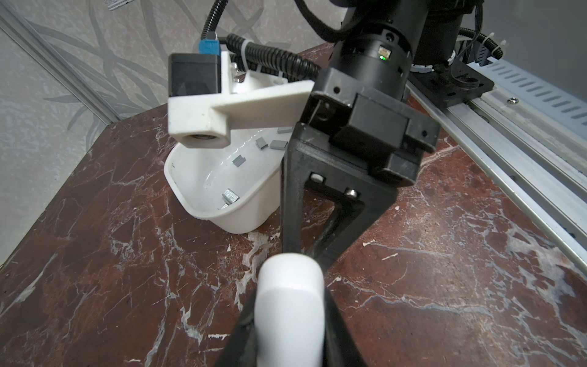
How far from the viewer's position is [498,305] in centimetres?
15.3

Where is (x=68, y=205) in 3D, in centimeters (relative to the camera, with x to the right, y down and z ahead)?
(-43.2, 4.1, 39.6)

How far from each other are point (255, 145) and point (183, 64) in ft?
0.741

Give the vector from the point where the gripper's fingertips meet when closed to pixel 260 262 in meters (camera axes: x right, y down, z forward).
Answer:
(-0.033, 0.030, 0.128)

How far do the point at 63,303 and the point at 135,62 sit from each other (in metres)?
0.549

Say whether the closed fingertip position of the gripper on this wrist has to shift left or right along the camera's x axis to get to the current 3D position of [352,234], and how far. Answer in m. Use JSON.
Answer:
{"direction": "right", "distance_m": 0.035}

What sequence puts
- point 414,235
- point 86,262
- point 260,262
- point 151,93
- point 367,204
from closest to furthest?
point 367,204, point 414,235, point 260,262, point 86,262, point 151,93

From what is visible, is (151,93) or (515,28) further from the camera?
(151,93)

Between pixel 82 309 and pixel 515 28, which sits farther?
pixel 515 28

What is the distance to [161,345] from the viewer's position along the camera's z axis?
0.200 meters

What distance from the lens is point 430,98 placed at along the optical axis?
292 millimetres

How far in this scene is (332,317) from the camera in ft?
0.242

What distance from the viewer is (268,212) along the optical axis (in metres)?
0.238

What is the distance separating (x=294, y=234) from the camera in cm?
11.4

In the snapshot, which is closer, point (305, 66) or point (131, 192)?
point (305, 66)

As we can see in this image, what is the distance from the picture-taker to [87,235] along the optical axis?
1.075ft

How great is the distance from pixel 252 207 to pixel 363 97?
15.0 cm

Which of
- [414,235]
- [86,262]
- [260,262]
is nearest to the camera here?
[414,235]

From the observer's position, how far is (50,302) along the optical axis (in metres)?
0.270

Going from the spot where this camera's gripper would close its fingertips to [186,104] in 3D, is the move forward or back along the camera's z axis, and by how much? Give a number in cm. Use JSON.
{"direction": "forward", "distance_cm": 2.0}

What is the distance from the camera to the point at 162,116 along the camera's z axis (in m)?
0.517

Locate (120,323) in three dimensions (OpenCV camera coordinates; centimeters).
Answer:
(-18.9, 14.5, 22.6)

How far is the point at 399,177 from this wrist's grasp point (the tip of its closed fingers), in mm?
78

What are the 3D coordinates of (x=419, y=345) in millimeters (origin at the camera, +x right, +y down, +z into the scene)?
(93, 112, 152)

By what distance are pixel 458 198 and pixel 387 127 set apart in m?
0.168

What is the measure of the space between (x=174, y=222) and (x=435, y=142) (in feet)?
1.033

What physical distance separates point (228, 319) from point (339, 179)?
0.175m
